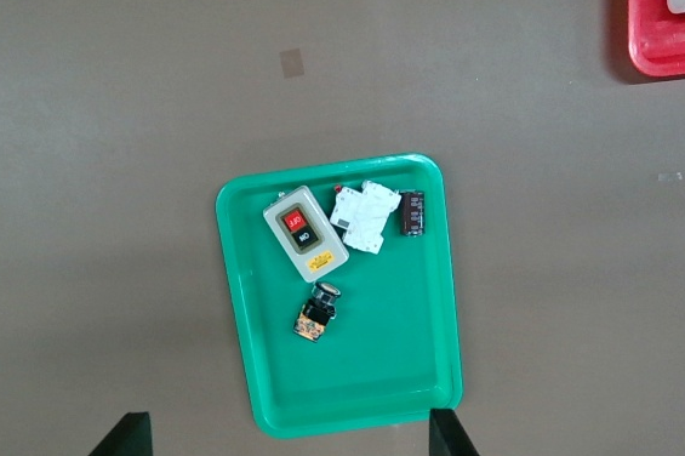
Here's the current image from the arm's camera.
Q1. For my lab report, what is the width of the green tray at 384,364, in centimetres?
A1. Around 26.7 cm across.

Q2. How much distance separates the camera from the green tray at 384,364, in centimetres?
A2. I'd estimate 60.6 cm.

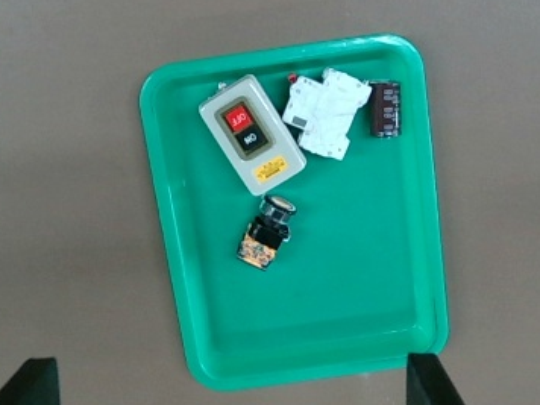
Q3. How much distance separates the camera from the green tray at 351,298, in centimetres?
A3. I'd estimate 60.6 cm.

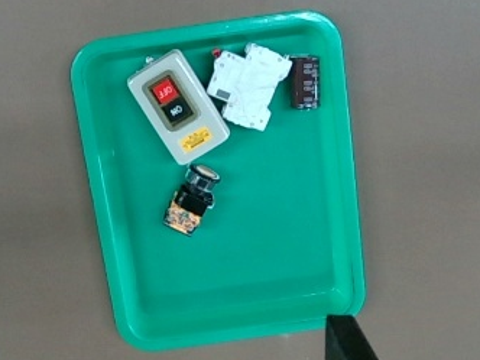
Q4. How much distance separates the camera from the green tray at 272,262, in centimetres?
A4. I'd estimate 60.6 cm.

